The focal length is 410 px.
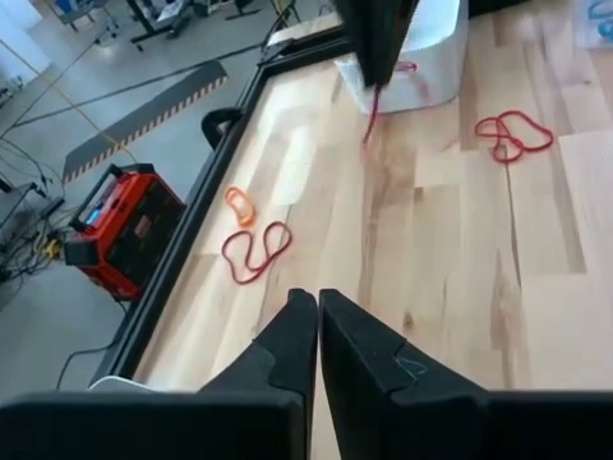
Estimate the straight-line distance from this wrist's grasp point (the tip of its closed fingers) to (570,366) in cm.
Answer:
25.3

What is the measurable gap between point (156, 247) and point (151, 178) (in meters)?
0.30

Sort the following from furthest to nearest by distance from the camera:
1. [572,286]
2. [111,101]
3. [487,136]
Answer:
[111,101], [487,136], [572,286]

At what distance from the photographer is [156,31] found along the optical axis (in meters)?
4.23

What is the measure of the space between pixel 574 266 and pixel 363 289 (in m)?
0.16

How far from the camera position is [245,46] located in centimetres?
319.5

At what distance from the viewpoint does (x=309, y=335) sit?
0.08 m

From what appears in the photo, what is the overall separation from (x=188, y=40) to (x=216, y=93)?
4.710 ft

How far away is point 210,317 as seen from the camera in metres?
0.43

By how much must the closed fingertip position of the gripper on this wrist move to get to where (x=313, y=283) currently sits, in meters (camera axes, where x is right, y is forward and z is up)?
(0.003, 0.299, -0.032)

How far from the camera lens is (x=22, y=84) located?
4.98 metres

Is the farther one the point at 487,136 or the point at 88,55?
the point at 88,55

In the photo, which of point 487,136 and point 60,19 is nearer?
point 487,136

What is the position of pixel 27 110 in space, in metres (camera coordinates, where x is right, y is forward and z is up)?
(-3.201, 4.514, 1.370)

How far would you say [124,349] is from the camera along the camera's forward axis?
0.43 meters

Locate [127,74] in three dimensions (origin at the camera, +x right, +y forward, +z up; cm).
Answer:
(-177.2, 396.3, 152.9)

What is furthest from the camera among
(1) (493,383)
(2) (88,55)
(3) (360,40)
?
(2) (88,55)

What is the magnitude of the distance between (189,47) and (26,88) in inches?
112.24

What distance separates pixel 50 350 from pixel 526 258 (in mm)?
2083

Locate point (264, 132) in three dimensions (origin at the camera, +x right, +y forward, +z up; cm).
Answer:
(-6.4, 62.6, 14.8)

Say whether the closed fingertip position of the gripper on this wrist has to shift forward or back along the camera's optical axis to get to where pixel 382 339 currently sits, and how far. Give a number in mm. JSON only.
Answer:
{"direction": "back", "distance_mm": 33}

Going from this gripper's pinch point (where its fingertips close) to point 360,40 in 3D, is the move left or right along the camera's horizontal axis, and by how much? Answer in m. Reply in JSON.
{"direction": "right", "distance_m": 0.028}

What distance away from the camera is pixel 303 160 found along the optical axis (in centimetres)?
54.4

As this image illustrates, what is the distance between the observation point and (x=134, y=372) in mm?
421

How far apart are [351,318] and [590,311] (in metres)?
0.29

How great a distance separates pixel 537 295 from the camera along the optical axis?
0.32m

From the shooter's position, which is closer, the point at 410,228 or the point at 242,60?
the point at 410,228
